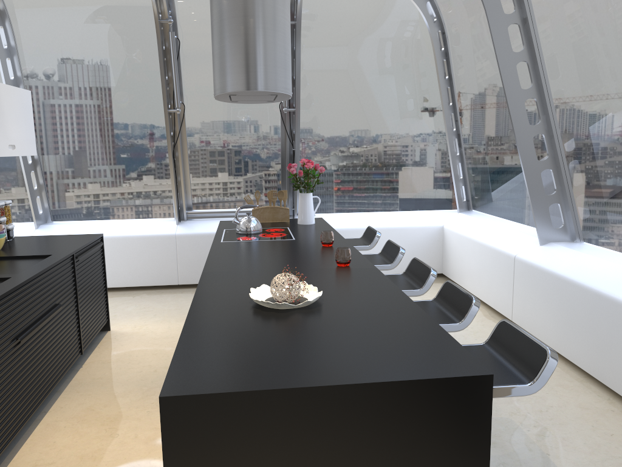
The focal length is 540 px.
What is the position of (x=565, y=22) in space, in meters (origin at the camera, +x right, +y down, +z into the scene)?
(1.78, -1.48, 3.78)

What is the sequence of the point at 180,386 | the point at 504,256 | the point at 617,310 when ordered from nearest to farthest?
the point at 180,386 < the point at 617,310 < the point at 504,256

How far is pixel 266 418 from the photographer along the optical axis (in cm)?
159

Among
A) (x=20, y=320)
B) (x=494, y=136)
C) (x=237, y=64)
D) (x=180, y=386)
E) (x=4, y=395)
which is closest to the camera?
(x=180, y=386)

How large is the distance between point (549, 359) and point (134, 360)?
3.09m

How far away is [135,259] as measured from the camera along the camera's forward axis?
5935 millimetres

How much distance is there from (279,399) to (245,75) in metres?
2.64

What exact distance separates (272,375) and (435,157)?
5244mm

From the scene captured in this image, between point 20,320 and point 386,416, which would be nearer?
point 386,416

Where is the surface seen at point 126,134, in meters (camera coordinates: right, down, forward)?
(-2.04, -1.09, 5.94)

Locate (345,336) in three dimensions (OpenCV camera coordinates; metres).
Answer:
(0.13, 0.38, 2.01)

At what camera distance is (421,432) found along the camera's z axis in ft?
5.45

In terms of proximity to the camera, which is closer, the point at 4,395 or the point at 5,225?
the point at 4,395

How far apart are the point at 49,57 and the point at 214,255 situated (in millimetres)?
3418

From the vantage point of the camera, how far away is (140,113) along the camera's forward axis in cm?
586

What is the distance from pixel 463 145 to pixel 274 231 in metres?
2.95

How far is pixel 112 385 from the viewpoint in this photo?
3.60 meters

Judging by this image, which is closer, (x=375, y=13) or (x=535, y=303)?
(x=535, y=303)

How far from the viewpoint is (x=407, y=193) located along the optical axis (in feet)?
21.8

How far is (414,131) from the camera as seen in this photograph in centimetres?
630

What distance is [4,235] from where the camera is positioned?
3.85m

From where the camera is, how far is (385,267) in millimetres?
3727

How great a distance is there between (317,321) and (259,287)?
487 millimetres
